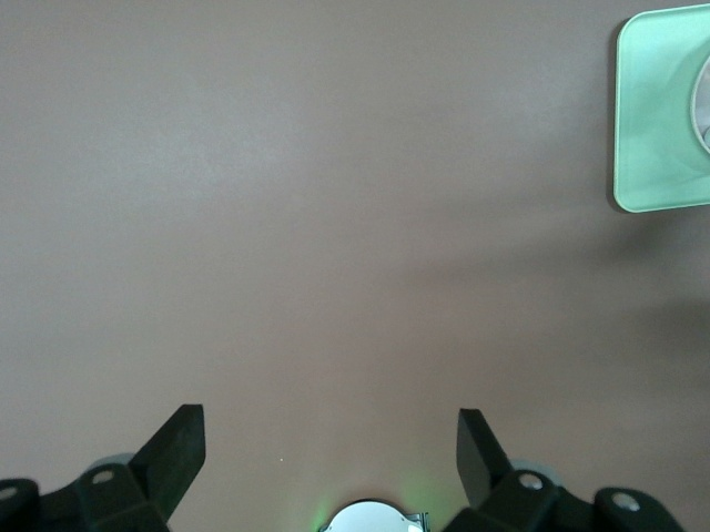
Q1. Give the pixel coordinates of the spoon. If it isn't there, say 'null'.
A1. null

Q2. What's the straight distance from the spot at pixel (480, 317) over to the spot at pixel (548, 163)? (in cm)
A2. My estimate is 24.7 centimeters.

